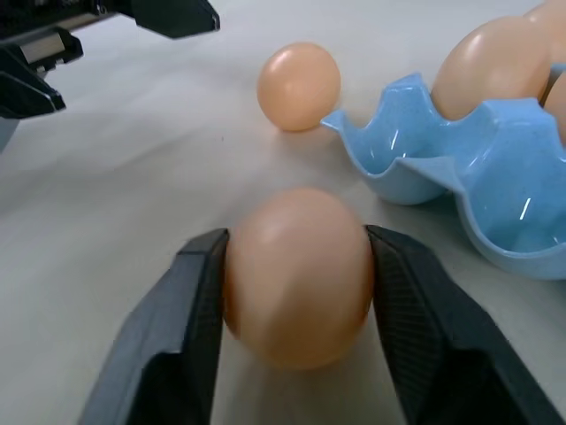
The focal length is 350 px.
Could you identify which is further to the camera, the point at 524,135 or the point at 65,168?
the point at 65,168

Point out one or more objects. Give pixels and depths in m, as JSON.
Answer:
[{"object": "smooth tan oval egg", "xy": [295, 274], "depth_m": 0.080}]

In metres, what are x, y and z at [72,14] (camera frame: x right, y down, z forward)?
(-0.100, -0.096, 0.168)

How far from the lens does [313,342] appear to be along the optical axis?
80mm

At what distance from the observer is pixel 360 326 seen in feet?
0.281

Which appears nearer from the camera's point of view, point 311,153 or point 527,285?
point 527,285

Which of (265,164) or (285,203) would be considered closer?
(285,203)

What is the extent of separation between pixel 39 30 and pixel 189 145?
0.084 m

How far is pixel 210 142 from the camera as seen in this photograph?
0.637 feet

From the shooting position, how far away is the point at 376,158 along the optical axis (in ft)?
0.488

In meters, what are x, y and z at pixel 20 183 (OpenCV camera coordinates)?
(-0.137, -0.015, 0.184)

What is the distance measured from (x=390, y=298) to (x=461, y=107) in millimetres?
112

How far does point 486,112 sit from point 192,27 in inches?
5.22

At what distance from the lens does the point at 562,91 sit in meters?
0.122

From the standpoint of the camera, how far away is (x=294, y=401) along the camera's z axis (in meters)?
0.086

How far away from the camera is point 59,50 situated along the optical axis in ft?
0.556

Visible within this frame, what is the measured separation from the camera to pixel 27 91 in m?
0.122

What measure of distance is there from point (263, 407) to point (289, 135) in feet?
0.457
